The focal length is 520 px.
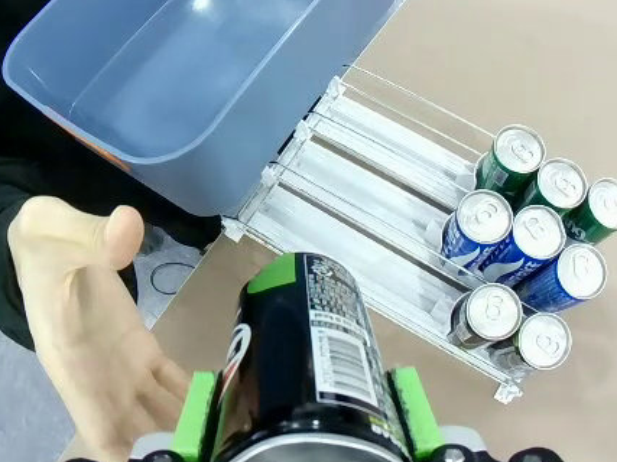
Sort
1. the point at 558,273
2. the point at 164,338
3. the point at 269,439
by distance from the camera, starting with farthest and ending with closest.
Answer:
the point at 164,338
the point at 558,273
the point at 269,439

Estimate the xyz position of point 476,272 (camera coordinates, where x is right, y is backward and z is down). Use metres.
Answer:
(0.187, -0.559, 0.046)

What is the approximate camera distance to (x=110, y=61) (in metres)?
0.440

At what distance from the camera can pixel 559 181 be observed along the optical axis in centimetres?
45.5

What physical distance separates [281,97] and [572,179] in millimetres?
297

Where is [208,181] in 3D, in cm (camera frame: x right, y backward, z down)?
(-6.4, -33.0, -3.2)

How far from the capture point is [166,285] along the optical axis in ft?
5.056

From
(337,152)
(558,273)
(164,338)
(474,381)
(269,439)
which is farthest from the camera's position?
(337,152)

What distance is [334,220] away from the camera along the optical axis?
608 mm

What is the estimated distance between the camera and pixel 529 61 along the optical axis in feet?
2.157

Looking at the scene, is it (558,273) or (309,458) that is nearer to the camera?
(309,458)

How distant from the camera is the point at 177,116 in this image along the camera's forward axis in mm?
422

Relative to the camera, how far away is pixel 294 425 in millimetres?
102

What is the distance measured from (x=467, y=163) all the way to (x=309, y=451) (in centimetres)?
56.6

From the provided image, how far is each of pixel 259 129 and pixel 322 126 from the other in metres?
0.312

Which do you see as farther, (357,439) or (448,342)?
(448,342)

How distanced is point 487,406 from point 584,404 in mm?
121

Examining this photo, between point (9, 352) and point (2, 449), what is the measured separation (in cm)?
33.3

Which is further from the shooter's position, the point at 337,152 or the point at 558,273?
the point at 337,152

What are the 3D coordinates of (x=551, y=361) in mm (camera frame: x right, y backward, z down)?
(219, -423, 118)

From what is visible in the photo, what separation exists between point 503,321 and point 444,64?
382 mm

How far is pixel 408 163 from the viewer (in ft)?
2.038

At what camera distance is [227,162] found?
0.329 m
